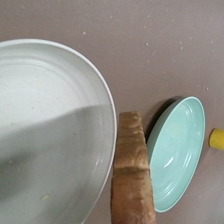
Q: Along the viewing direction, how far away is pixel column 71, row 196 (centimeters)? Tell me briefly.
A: The estimated depth of pixel column 71, row 196 from the camera is 30.3 centimeters.
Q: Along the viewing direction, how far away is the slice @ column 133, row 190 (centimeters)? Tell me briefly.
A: The estimated depth of the slice @ column 133, row 190 from the camera is 12.3 centimeters.
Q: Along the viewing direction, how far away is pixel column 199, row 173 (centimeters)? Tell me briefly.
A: The estimated depth of pixel column 199, row 173 from the camera is 67.5 centimeters.
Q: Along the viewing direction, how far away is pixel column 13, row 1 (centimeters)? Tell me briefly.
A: The estimated depth of pixel column 13, row 1 from the camera is 22.7 centimeters.
